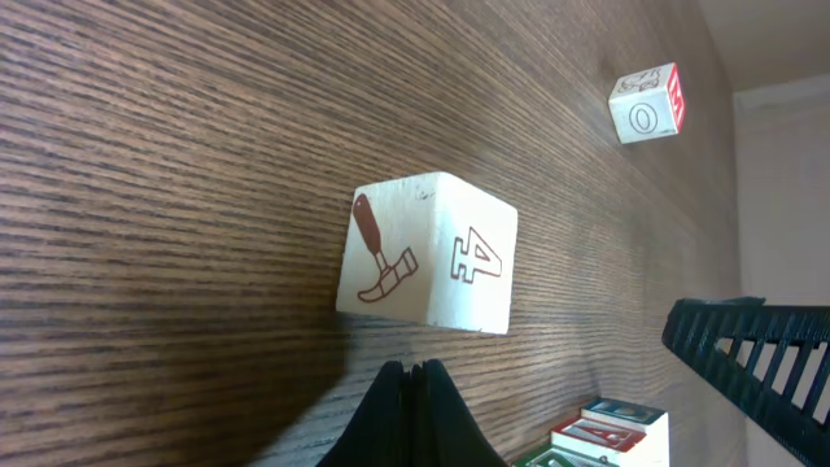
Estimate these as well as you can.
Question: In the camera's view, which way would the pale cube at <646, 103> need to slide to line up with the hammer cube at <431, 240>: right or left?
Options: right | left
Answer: left

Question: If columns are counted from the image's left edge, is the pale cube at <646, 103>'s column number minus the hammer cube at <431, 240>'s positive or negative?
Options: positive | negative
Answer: positive

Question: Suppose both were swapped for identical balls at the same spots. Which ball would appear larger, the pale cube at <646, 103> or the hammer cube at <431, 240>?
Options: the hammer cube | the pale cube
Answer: the hammer cube

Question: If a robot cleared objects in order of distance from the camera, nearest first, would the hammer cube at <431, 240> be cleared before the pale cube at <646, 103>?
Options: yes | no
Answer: yes

